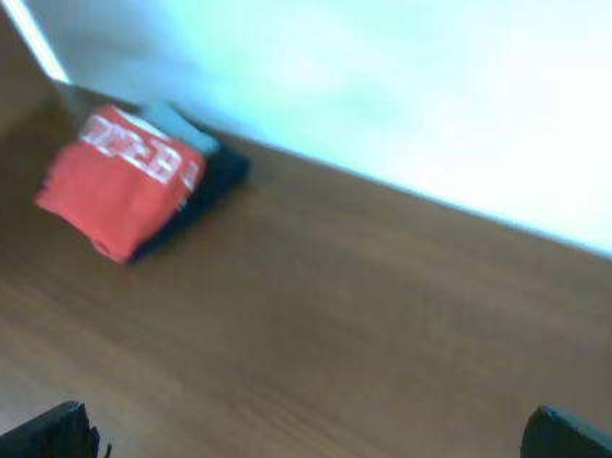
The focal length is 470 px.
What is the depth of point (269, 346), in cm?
62.2
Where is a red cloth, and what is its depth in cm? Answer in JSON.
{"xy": [125, 177], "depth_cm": 70.1}
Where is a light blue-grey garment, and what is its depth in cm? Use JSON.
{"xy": [160, 114], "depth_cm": 78.2}
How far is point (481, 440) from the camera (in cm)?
52.8
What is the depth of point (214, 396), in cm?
58.7
